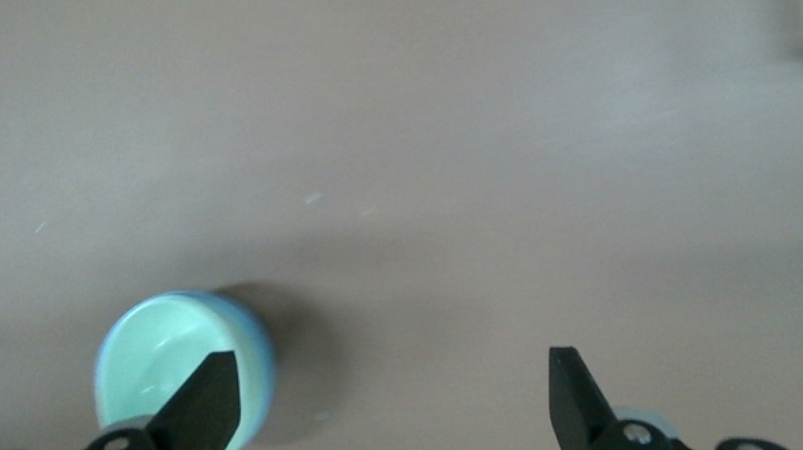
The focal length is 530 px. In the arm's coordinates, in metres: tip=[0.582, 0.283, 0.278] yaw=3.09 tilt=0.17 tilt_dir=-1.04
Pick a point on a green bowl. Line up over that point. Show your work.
Green bowl: at (154, 363)
Going straight down, the gripper lands at: (443, 247)
Offset right in the picture: about -0.216 m
Offset up in the picture: about -0.081 m
Picture right, in the arm's axes = (cos(yaw), sin(yaw)) = (cos(3.09), sin(3.09)) = (-0.999, 0.052)
Picture up, in the arm's axes = (-sin(yaw), cos(yaw)) = (-0.052, -0.999)
Move = offset right * picture right + offset up * picture up = -0.216 * (-0.999, 0.052) + (-0.081) * (-0.052, -0.999) = (0.220, 0.070) m
Goal = tip + move = (0.582, 0.283) + (0.220, 0.070) = (0.802, 0.353) m
Length of the move = sqrt(0.220^2 + 0.070^2) = 0.231 m
Lined up to begin with (within 0.02 m)? 0.231 >= 0.02, so no
